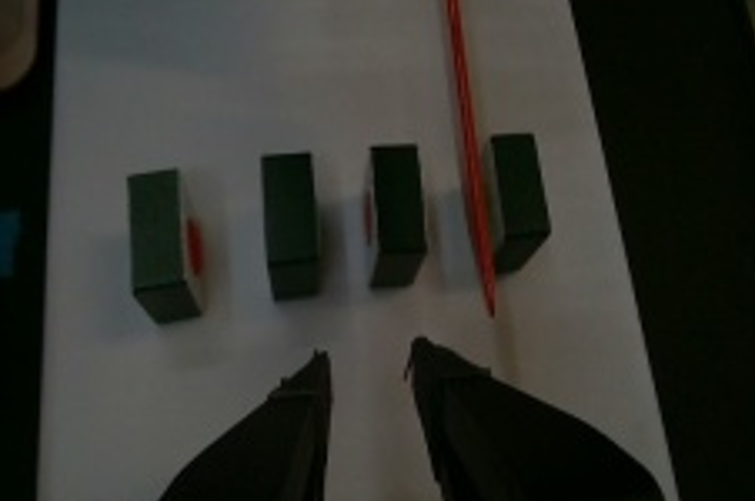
The depth at the thicker block at pixel (516,192) is 20 centimeters.
